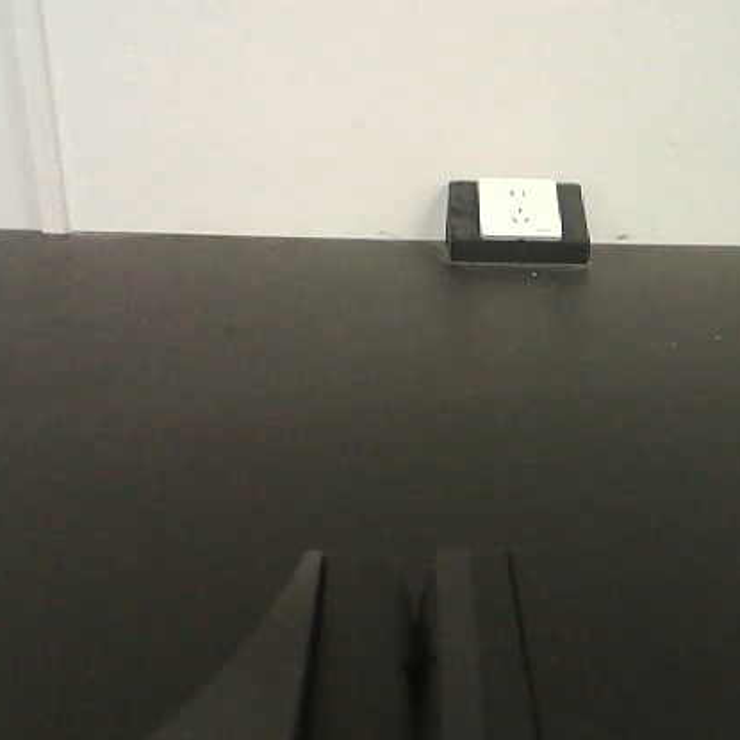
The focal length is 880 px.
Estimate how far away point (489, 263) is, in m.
0.91
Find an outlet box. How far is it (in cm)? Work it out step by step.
Location: (518, 205)
Edge pixels: (480, 209), (559, 209)
Span in pixels = 559 − 480 = 79 px
Actual span ≈ 8.4 cm
Distance from the camera = focal length × actual span / span in pixels = 880 × 8.4 / 79 = 93.6 cm
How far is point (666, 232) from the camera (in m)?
1.00
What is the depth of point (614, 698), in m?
0.36
